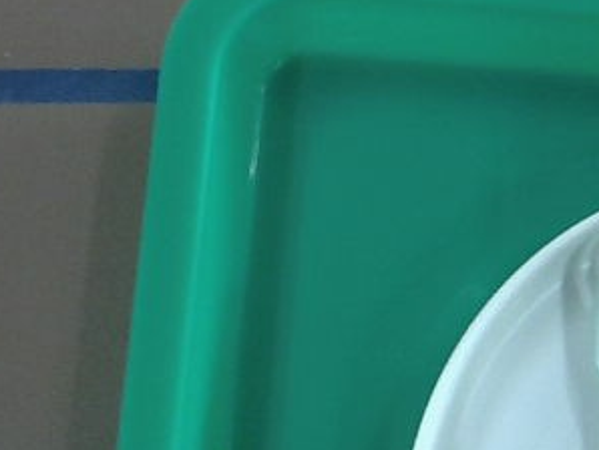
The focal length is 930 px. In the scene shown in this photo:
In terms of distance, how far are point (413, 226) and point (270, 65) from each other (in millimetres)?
60

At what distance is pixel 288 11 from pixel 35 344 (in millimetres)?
121

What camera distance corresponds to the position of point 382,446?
0.850 ft

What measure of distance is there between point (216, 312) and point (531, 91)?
0.108 metres

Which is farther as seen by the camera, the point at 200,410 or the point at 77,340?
the point at 77,340

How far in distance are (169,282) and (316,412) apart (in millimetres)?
60

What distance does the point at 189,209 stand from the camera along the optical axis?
231mm

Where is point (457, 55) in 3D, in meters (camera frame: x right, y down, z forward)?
(0.044, -0.047, 0.257)

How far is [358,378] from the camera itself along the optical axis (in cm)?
26.0

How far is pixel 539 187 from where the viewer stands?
26.2cm

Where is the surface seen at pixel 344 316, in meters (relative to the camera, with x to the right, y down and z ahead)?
(0.013, 0.025, 0.260)

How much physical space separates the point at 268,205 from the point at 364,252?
3.0 centimetres

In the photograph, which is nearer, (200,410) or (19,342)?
(200,410)

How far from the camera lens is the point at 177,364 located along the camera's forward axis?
230mm

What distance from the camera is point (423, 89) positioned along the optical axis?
0.861 feet

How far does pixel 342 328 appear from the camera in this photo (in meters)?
0.260

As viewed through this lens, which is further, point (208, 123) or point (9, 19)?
point (9, 19)

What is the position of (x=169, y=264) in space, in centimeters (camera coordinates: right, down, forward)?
(-3.2, 0.9, 23.0)

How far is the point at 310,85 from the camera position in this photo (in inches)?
10.32

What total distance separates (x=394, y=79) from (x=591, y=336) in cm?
8.8

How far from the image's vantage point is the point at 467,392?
244mm
